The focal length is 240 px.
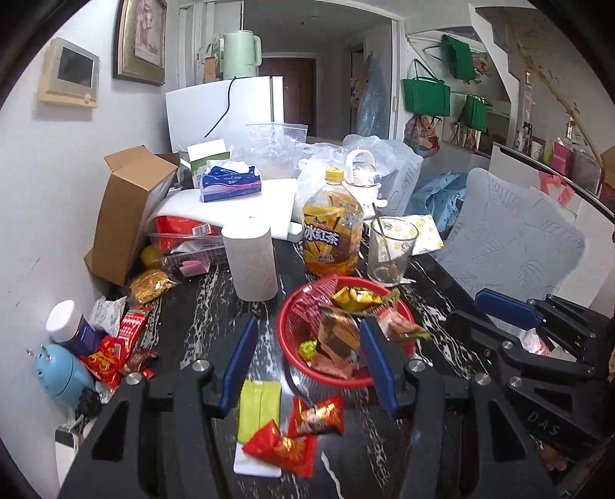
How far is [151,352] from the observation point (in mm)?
284

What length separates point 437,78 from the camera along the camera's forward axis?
135.9cm

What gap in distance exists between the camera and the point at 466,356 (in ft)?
0.938

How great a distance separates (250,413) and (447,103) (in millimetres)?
2281

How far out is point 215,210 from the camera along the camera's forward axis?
1.502 ft

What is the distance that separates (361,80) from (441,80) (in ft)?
2.722

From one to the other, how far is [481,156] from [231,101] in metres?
1.885

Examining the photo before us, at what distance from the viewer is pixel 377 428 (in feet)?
0.726

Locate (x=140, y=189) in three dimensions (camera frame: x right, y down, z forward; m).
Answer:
(-0.282, -0.121, 0.317)

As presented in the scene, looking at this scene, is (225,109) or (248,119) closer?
(225,109)

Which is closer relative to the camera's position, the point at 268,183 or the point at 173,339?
the point at 173,339

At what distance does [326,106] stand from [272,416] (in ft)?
12.313

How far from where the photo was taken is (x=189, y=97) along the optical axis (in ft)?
2.310

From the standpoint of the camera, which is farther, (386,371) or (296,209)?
(296,209)

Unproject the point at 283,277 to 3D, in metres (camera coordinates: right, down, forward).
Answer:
(-0.045, 0.034, 0.450)

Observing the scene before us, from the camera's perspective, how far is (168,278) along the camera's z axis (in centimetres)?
41.5

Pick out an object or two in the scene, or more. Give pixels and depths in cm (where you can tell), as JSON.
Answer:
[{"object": "spoon", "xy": [393, 268], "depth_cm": 39.1}, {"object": "white-capped bottle", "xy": [72, 325]}, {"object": "paper roll", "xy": [251, 261], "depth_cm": 34.7}, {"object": "iced tea bottle", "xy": [333, 230], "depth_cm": 36.9}, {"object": "cardboard box", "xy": [127, 207], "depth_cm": 32.0}, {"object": "red basket", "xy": [283, 327], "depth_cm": 28.5}]

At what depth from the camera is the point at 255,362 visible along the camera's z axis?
11.85 inches
